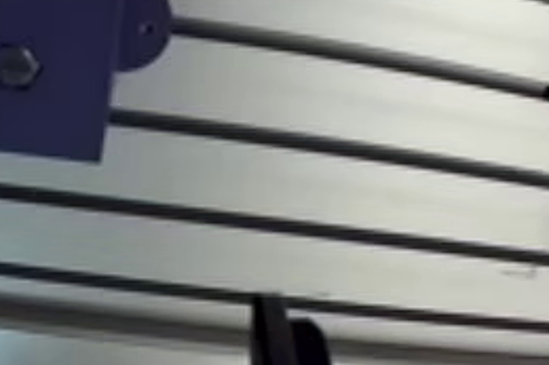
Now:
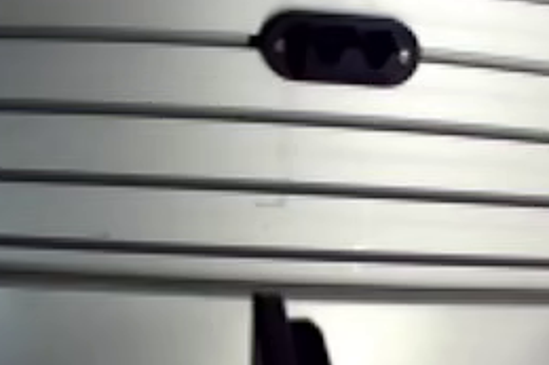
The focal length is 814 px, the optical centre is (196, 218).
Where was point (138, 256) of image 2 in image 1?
[351, 317]
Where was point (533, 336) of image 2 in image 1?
out of view
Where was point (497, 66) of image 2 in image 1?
out of view
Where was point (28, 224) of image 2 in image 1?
[225, 275]
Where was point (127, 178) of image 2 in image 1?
[363, 232]
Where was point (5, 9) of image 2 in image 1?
[253, 5]
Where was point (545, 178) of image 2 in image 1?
out of view
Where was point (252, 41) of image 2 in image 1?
out of view
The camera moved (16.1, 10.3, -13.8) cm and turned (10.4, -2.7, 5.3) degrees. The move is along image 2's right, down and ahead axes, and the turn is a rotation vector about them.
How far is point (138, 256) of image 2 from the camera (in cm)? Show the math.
Same point in image 1: (351, 317)
Lens distortion: small
With the camera's turn undone = (351, 317) rotated by (-10.4, 2.7, -5.3) degrees = (414, 456)
Parallax in x = 414 - 138 = 276 px
Pixels from centre = 414 - 196 = 218 px
Depth = (focal length * move right - pixels from centre * move ahead) / parallax = (814 * 16.1 - 218 * (-13.8)) / 276 = (13105.4 - (-3008.4)) / 276 = 16113.8 / 276 = 58.4 cm
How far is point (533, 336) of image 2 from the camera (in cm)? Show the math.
Same point in image 1: out of view, so can't triangulate
Estimated depth: about 59.3 cm
